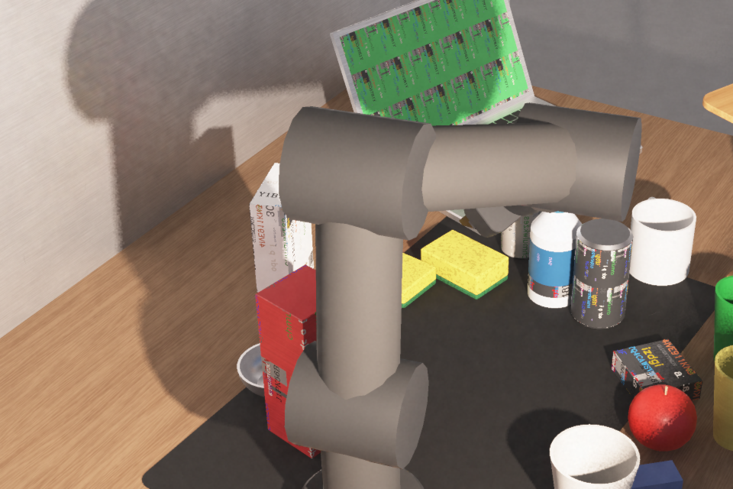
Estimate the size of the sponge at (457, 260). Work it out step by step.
Real size ~ 10.6 cm
Edge pixels: (427, 245), (501, 282)
Size in the image = sqrt((501 - 427)**2 + (282 - 245)**2) = 83 px
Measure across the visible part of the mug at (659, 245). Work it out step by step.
Real size ~ 11.3 cm
Edge pixels: (655, 284), (666, 199)
Size in the image = sqrt((666 - 655)**2 + (284 - 199)**2) = 86 px
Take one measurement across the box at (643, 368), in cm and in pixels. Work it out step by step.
Real size ~ 9.2 cm
Edge pixels: (611, 367), (693, 370)
Size in the image = sqrt((693 - 611)**2 + (370 - 367)**2) = 82 px
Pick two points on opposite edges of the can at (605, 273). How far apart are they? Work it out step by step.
Real size ~ 6.5 cm
Edge pixels: (573, 270), (628, 276)
Size in the image = sqrt((628 - 573)**2 + (276 - 270)**2) = 55 px
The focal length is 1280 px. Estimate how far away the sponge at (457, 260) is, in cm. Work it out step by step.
Distance = focal length * real size / size in the image = 1280 * 10.6 / 83 = 163.5 cm
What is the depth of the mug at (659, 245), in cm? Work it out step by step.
Distance = focal length * real size / size in the image = 1280 * 11.3 / 86 = 168.2 cm
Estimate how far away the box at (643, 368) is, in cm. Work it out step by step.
Distance = focal length * real size / size in the image = 1280 * 9.2 / 82 = 143.6 cm
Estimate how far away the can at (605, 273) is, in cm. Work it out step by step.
Distance = focal length * real size / size in the image = 1280 * 6.5 / 55 = 151.3 cm
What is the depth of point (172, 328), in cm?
158.2
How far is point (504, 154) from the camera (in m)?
1.135
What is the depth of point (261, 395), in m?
1.446
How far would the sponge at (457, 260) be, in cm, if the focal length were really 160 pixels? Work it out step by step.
Distance = focal length * real size / size in the image = 160 * 10.6 / 83 = 20.4 cm
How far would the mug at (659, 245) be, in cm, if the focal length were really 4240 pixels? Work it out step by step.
Distance = focal length * real size / size in the image = 4240 * 11.3 / 86 = 557.1 cm
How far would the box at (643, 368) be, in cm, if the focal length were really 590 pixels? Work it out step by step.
Distance = focal length * real size / size in the image = 590 * 9.2 / 82 = 66.2 cm
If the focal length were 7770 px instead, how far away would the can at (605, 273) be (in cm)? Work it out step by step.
Distance = focal length * real size / size in the image = 7770 * 6.5 / 55 = 918.3 cm
